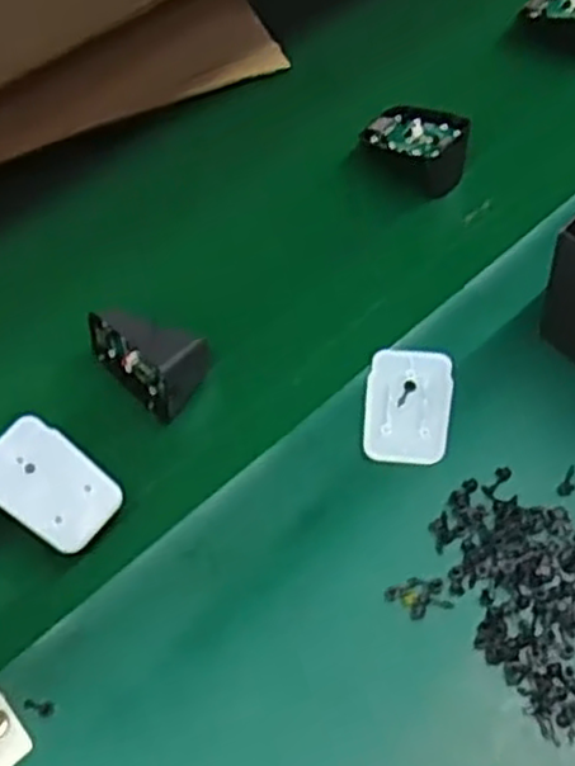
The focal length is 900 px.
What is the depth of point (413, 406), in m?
0.48
